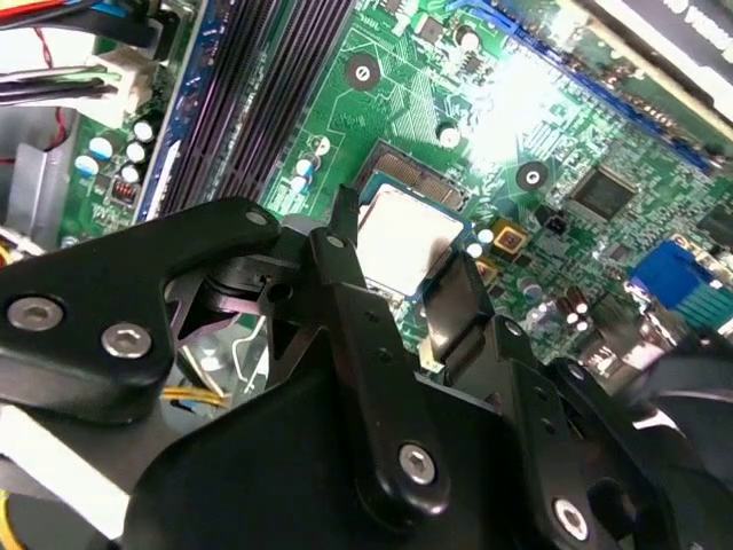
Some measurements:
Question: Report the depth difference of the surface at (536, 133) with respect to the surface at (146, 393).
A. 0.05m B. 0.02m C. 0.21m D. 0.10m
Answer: D

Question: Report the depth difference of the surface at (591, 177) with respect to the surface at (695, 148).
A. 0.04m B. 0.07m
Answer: A

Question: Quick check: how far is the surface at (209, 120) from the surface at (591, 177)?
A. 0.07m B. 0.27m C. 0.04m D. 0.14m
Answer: D

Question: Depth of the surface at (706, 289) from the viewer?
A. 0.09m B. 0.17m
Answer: B

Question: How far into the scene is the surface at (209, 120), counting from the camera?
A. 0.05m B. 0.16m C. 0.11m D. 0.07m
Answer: B

